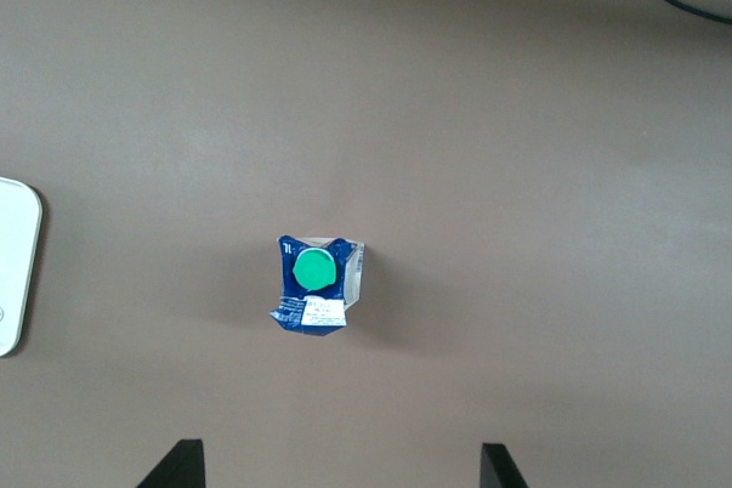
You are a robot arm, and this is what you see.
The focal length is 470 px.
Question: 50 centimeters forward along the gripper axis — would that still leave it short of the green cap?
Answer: No

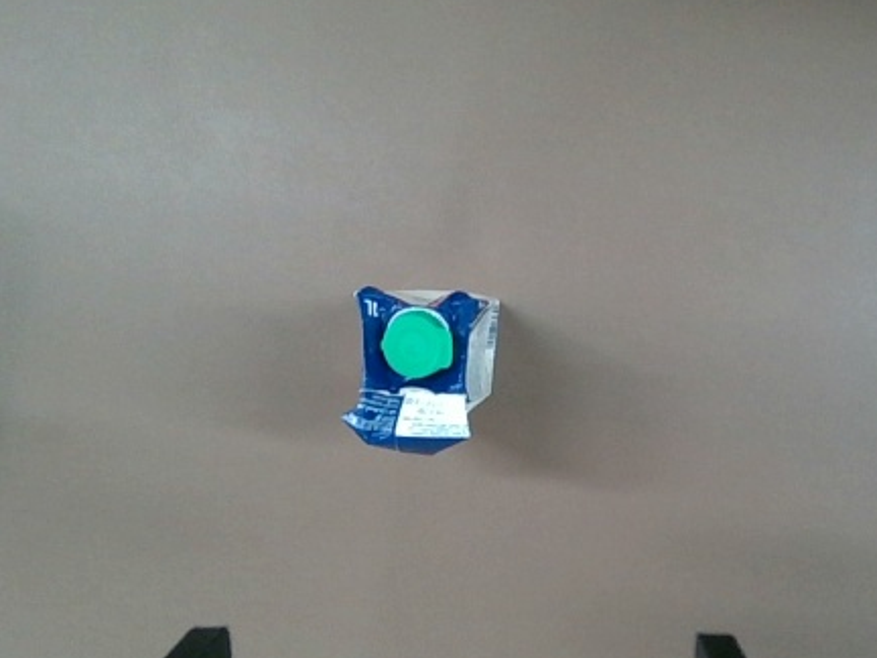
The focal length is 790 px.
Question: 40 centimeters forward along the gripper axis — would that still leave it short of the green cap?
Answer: No

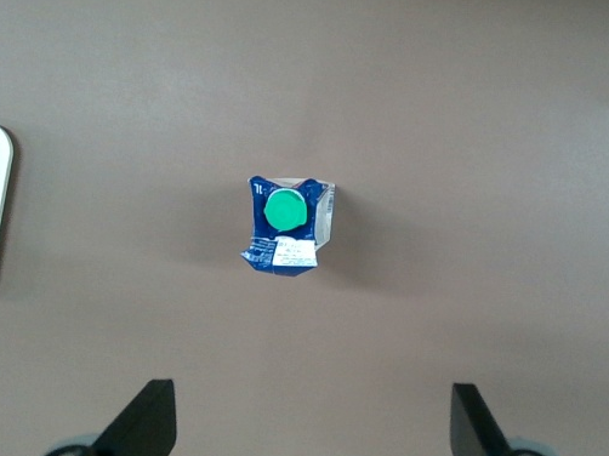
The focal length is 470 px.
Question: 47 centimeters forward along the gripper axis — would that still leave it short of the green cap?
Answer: No

